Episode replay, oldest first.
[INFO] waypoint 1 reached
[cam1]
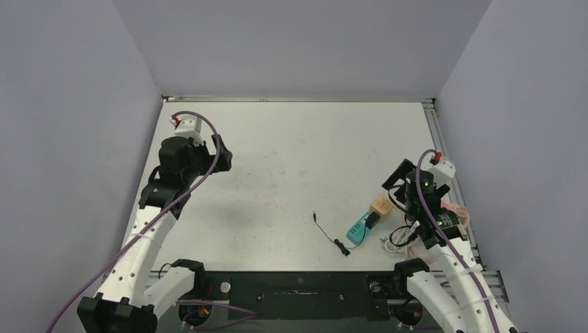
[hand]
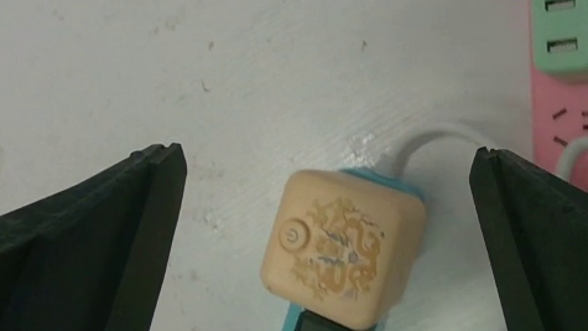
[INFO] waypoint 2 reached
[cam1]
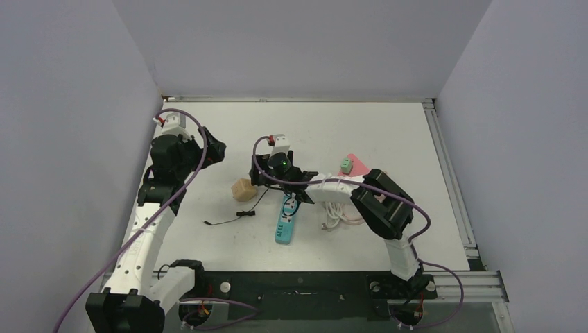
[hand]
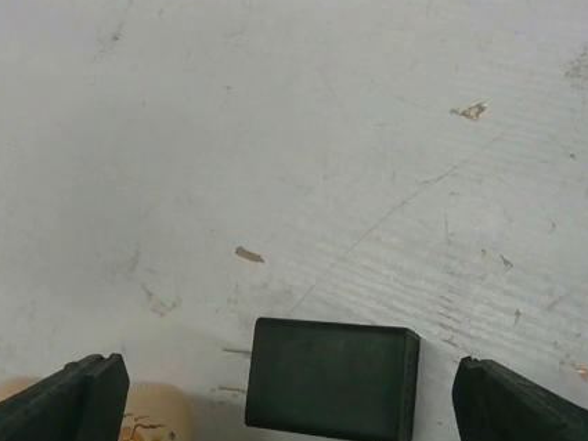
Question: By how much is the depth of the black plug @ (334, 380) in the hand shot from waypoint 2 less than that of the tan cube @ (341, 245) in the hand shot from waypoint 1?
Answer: 2.1 in

